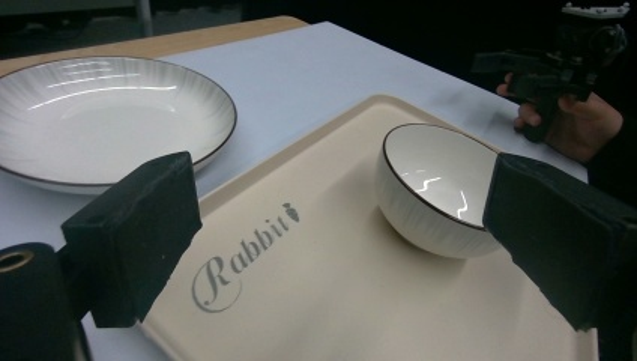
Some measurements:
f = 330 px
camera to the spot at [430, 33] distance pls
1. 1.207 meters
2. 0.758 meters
2

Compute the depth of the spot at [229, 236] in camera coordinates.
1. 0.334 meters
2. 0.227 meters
2

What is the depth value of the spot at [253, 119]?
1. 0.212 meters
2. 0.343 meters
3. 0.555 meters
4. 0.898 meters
2

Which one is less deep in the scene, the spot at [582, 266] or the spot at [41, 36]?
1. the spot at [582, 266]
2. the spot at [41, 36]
1

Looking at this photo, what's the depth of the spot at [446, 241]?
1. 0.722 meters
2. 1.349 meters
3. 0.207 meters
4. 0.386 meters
3

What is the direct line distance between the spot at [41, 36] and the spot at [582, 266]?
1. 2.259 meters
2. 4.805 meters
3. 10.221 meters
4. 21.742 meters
1

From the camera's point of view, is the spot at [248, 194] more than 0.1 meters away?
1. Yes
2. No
1

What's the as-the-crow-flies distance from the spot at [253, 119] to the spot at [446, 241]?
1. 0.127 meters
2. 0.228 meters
2

